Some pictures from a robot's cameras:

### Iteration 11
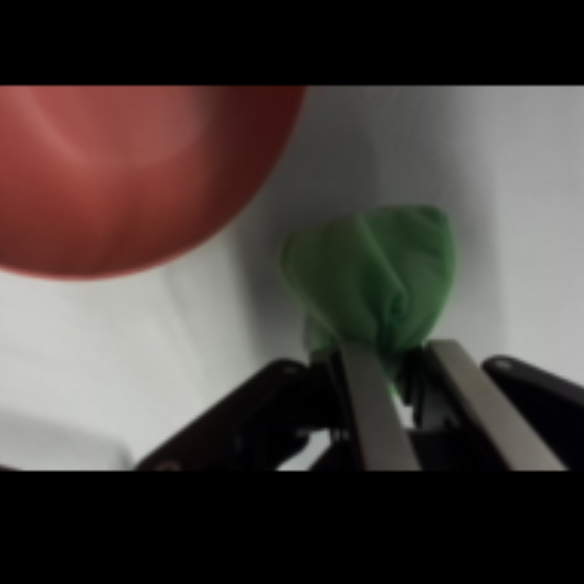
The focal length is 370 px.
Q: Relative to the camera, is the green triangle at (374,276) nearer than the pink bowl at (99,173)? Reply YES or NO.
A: YES.
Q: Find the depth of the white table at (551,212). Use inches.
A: 6.8

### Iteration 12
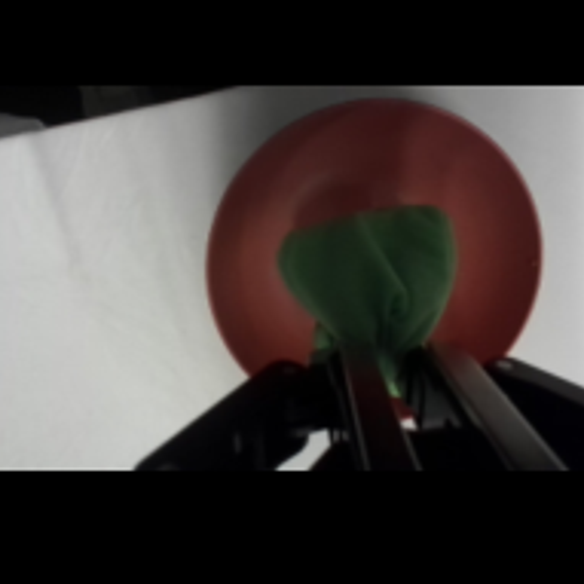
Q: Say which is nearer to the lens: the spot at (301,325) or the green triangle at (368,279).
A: green triangle at (368,279)
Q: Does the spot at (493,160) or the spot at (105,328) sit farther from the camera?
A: spot at (105,328)
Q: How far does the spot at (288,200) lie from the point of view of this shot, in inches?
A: 9.0
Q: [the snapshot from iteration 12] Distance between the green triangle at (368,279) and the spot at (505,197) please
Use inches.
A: 4.7
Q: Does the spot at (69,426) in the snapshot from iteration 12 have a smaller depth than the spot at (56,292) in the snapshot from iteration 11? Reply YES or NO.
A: NO.
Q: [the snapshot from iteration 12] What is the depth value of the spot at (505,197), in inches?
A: 7.6
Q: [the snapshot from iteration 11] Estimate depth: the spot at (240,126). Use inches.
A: 6.0
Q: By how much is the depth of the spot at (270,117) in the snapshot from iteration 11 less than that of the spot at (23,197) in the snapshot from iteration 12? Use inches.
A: 4.0
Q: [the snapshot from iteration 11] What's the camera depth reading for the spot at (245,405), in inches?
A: 3.7
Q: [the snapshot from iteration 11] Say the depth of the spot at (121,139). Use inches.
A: 6.6
